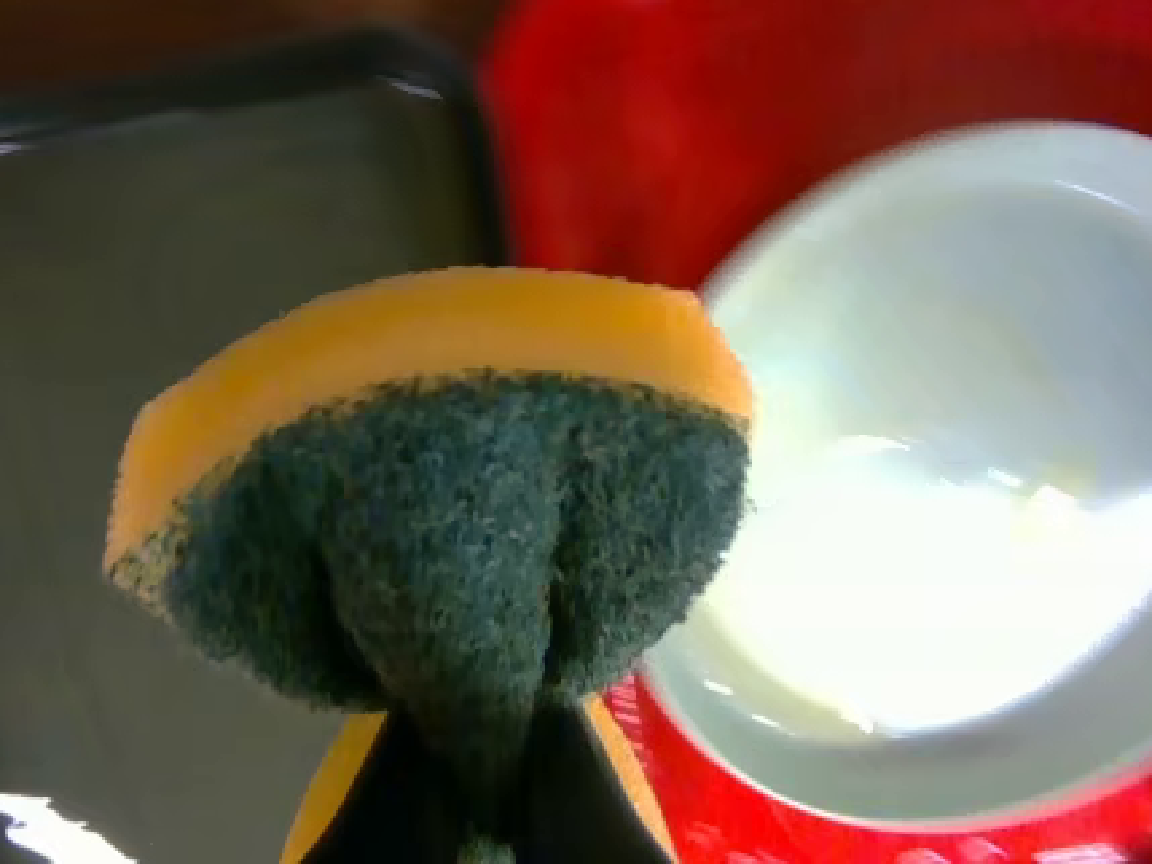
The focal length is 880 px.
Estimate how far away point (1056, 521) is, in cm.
23.5
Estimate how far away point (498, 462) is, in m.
0.07
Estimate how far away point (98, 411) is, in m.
0.21
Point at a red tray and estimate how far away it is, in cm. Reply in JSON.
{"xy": [742, 41], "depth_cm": 20.2}
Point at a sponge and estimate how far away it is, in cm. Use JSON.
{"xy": [430, 492], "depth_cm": 6.6}
